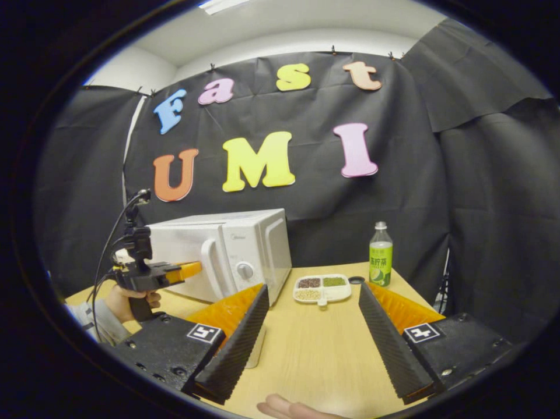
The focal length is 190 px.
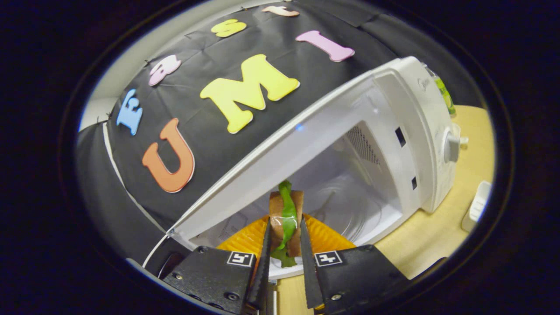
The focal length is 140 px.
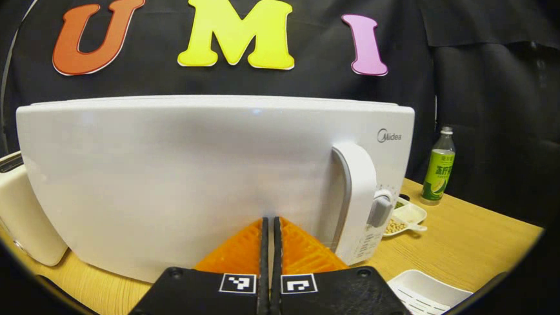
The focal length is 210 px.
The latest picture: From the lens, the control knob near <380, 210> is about 171 millimetres away.
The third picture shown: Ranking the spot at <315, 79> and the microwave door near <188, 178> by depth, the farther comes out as the spot at <315, 79>.
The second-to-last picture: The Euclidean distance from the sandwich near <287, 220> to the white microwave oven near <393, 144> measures 133 millimetres.
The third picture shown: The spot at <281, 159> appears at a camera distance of 135 millimetres.
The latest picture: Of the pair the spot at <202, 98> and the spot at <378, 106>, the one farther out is the spot at <378, 106>.
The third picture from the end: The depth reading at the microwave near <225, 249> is 412 millimetres.
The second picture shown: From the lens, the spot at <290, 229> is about 108 millimetres away.
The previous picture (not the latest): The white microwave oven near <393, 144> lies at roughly 106 millimetres from the camera.
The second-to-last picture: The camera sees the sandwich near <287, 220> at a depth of 113 millimetres.
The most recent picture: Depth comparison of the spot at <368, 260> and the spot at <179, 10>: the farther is the spot at <179, 10>.
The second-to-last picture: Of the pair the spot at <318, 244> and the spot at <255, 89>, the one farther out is the spot at <255, 89>.
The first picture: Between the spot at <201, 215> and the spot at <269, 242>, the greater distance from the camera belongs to the spot at <201, 215>.
